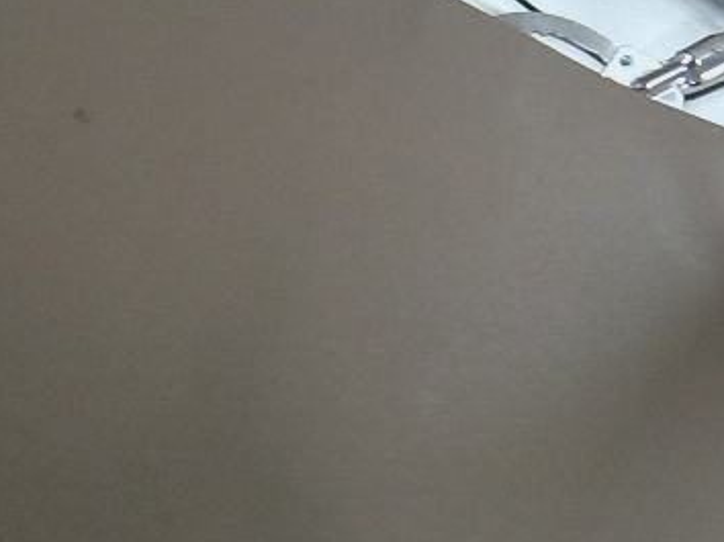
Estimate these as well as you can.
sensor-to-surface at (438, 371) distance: 10 inches
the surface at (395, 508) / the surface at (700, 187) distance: 7 inches
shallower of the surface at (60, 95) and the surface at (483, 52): The surface at (60, 95)
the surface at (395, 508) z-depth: 10 inches
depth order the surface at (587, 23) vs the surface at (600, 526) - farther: The surface at (587, 23)
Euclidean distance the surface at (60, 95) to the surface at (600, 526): 8 inches
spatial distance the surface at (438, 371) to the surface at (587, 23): 13 inches
